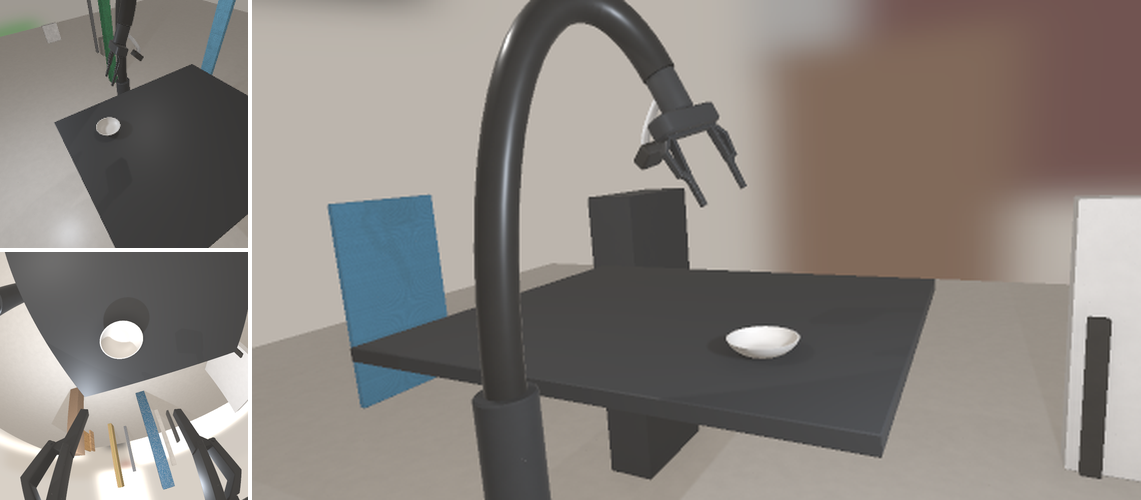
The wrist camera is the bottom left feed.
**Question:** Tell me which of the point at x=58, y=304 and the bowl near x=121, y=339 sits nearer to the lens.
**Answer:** the point at x=58, y=304

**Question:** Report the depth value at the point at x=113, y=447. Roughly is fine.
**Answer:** approx. 232 centimetres

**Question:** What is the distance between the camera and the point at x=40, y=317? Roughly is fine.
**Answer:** approx. 25 centimetres

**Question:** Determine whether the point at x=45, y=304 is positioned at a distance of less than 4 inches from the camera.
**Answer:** no

